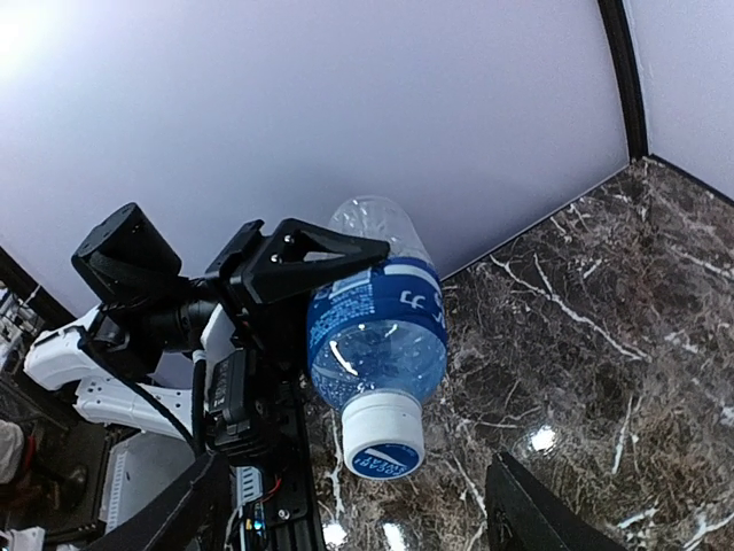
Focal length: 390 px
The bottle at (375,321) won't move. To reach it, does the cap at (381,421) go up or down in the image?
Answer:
Up.
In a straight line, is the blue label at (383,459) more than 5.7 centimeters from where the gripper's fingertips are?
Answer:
No.
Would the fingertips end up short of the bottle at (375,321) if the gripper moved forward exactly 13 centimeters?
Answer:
No.
